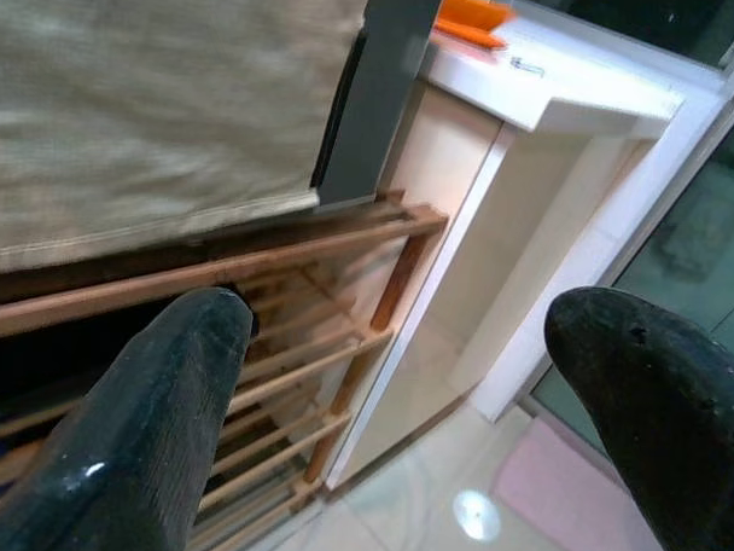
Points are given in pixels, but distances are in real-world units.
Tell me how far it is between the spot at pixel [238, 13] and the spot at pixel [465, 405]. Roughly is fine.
42 inches

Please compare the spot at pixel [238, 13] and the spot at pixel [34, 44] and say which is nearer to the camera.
the spot at pixel [34, 44]

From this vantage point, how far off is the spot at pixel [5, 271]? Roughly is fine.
10 inches

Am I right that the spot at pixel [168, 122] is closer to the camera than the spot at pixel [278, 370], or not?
yep

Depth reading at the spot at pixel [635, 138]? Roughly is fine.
31 inches

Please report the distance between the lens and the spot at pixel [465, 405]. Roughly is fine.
47 inches

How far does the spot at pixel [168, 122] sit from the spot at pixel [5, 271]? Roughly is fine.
5 inches

